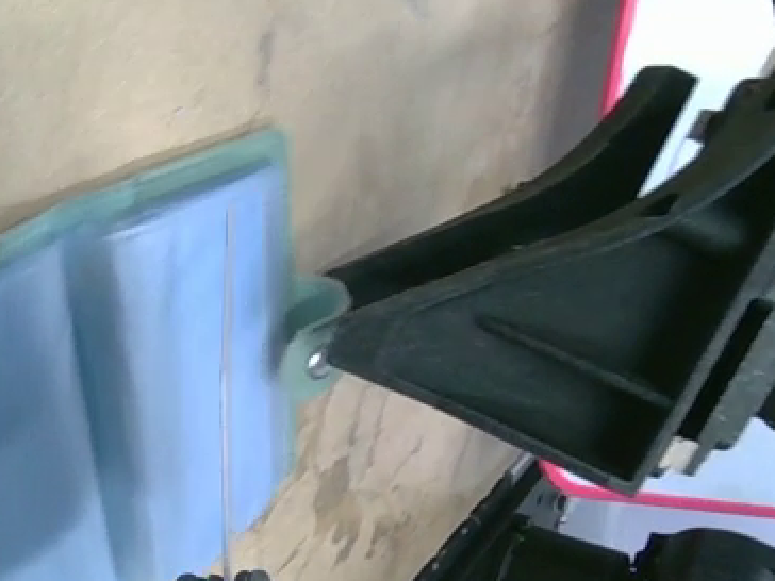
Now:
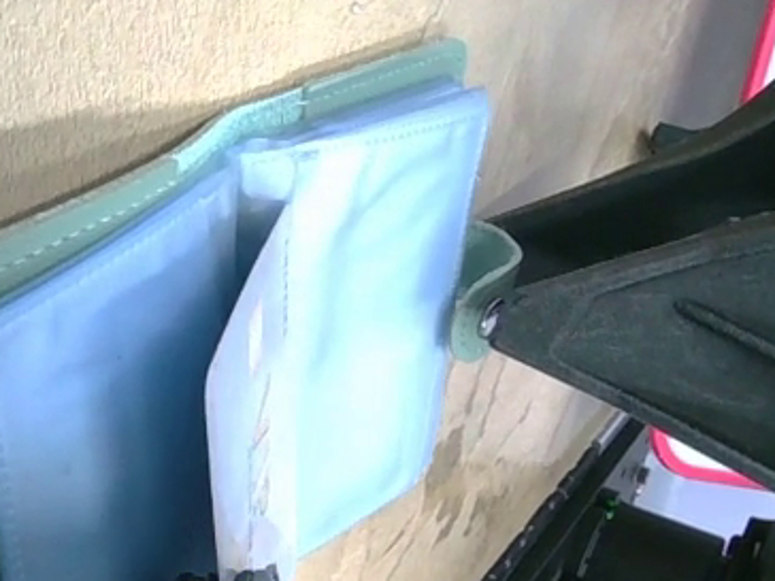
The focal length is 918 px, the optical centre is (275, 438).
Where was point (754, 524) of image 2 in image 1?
[653, 539]
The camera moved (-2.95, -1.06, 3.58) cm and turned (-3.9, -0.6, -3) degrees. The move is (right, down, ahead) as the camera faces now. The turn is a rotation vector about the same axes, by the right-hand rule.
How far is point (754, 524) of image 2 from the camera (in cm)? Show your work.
In image 1: (653, 539)
Lens distortion: small
With the camera's turn undone = (653, 539) rotated by (3.9, 0.6, 3) degrees = (658, 496)
Parallax in x = 658 - 754 = -96 px
Pixels from centre = 658 - 275 = 383 px
Depth = (focal length · move right - pixels from centre · move ahead) / parallax = (918 · (-2.95) - 383 · 3.58) / (-96) = (-2708.1 - 1371.14) / (-96) = -4079.24 / (-96) = 42.5 cm
